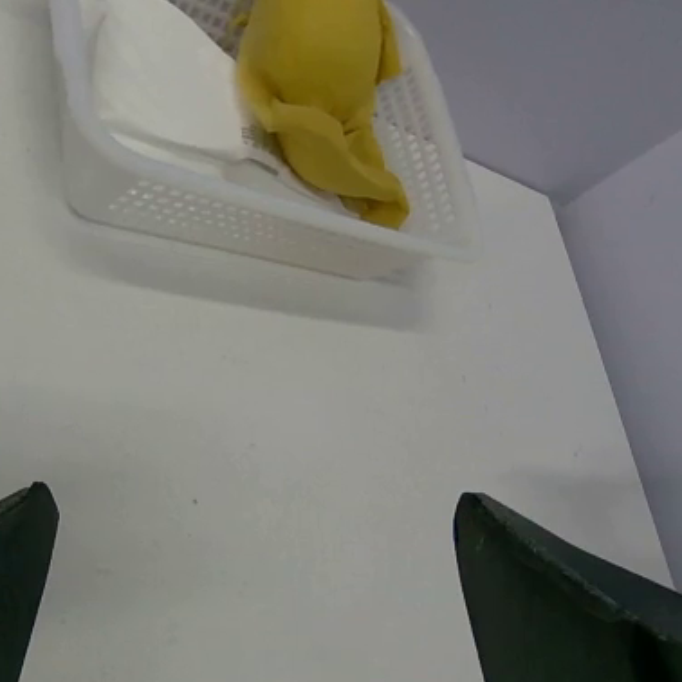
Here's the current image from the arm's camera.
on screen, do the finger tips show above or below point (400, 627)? Above.
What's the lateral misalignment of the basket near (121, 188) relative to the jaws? 9 centimeters to the left.
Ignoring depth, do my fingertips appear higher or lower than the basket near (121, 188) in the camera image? Lower.
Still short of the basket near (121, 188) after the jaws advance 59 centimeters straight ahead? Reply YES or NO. NO.
